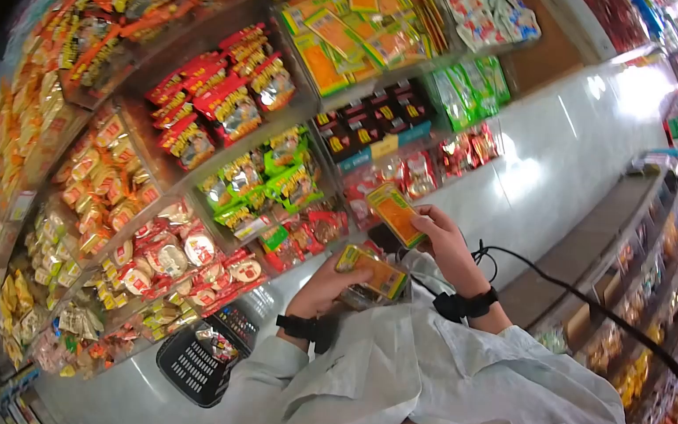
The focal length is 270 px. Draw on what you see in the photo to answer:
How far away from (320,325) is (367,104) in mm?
514

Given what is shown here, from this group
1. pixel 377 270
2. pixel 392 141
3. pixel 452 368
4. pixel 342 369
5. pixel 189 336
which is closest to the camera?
pixel 452 368

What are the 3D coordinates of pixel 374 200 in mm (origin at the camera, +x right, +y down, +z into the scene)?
(60, -20, 458)

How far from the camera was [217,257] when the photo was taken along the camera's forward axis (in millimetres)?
580

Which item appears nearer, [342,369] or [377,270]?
[342,369]

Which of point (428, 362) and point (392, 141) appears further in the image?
point (392, 141)

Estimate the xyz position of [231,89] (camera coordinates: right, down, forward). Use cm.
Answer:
(-19.3, -22.1, 42.3)

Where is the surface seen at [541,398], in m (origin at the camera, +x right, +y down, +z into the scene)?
(0.189, 0.172, 0.154)

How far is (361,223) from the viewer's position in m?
0.826

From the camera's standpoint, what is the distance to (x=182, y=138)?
1.382ft

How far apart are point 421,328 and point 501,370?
0.136m

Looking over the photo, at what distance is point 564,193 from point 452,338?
6.245 feet

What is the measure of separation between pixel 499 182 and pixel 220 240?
5.163 feet

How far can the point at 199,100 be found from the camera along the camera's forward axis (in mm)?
438

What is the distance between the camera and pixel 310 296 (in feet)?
1.472

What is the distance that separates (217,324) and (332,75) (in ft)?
3.332

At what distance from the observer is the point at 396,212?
449 millimetres

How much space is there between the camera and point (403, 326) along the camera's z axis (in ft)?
1.154

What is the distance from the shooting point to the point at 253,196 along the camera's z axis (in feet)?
1.988

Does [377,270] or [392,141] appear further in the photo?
[392,141]

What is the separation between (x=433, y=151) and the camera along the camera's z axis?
30.16 inches

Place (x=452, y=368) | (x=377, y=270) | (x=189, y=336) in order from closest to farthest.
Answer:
(x=452, y=368) < (x=377, y=270) < (x=189, y=336)

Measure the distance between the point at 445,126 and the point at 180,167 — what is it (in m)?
0.623
